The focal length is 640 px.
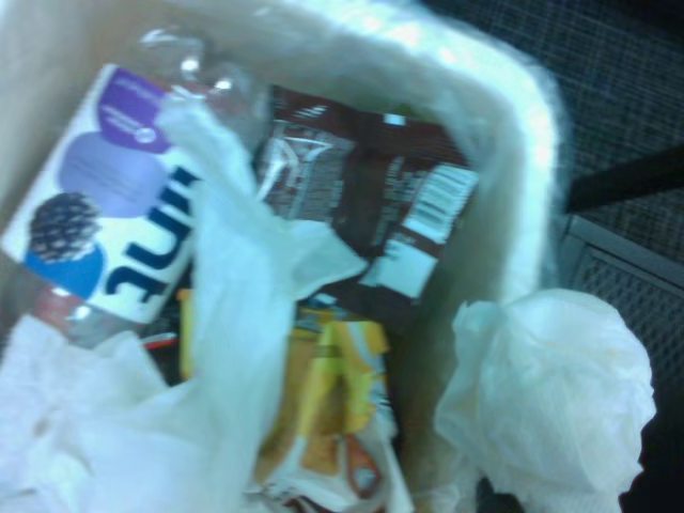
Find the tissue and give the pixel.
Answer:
(550,401)

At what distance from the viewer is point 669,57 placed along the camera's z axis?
2.110 ft

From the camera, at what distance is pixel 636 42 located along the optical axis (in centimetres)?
63.8

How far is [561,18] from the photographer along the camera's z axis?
629 mm
